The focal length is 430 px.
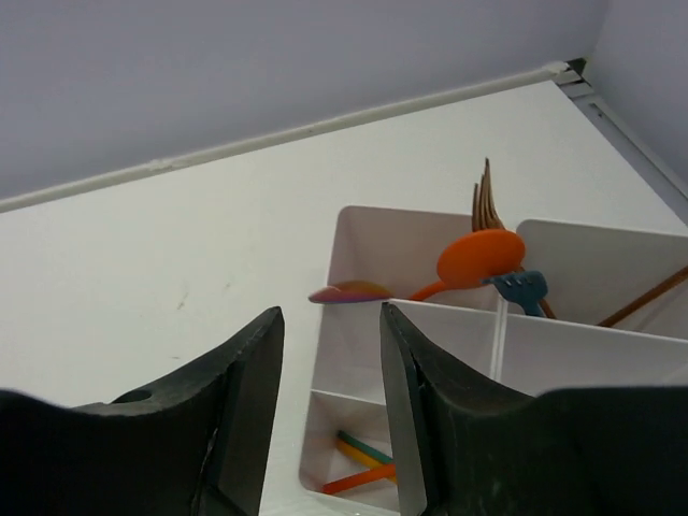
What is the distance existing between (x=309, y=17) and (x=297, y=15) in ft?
0.041

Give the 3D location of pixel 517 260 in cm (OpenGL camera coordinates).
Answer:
(8.2, 0.0, -20.3)

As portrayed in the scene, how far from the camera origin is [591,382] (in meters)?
0.209

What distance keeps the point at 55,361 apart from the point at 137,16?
334mm

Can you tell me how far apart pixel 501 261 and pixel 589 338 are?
57 mm

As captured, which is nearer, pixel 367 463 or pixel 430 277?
pixel 430 277

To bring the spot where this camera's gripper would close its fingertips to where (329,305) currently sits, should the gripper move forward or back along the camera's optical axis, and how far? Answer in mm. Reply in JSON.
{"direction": "forward", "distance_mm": 90}

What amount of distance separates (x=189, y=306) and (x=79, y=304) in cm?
11.6

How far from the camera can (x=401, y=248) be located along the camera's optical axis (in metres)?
0.243

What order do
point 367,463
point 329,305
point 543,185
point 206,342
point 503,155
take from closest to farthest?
1. point 329,305
2. point 367,463
3. point 206,342
4. point 543,185
5. point 503,155

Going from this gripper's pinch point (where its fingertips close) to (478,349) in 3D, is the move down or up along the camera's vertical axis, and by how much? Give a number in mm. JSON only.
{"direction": "down", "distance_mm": 27}

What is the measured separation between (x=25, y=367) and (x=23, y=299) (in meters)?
0.082

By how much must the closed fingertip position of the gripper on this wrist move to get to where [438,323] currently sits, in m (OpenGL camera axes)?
(0.054, -0.013, -0.075)

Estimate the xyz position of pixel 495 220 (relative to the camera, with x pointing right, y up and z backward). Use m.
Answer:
(0.072, 0.019, -0.204)

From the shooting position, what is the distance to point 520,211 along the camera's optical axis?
40.1cm

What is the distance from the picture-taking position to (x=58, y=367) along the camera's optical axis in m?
0.366

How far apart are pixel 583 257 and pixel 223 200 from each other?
1.179ft

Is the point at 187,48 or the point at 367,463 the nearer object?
the point at 367,463

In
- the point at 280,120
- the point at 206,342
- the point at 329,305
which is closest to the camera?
the point at 329,305

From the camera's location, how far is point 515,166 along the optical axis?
436mm

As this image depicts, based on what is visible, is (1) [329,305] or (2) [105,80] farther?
(2) [105,80]

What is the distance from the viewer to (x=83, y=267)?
1.421 feet

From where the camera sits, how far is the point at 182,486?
60mm

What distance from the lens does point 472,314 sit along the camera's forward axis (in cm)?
21.8

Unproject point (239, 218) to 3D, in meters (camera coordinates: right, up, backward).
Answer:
(-0.111, 0.044, -0.443)

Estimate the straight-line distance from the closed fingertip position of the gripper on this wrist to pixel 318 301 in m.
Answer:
0.077

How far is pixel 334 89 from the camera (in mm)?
512
